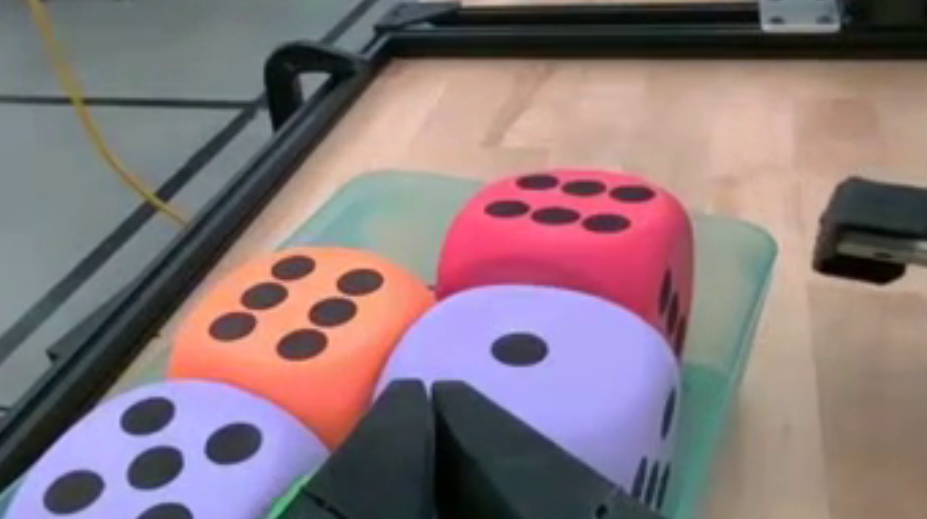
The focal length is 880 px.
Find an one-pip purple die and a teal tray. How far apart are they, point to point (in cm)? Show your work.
One-pip purple die: at (558, 354), depth: about 25.4 cm
Teal tray: at (371, 205), depth: about 42.5 cm
Gap across the image: about 7.2 cm
Depth gap = 42.5 - 25.4 = 17.1 cm
Total distance = sqrt(gap across the image^2 + depth gap^2) = sqrt(7.2^2 + 17.1^2) = 18.6 cm
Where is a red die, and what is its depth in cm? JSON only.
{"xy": [564, 229], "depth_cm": 30.1}
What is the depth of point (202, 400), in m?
0.265
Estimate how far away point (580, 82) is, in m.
0.627
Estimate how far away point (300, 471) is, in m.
0.243
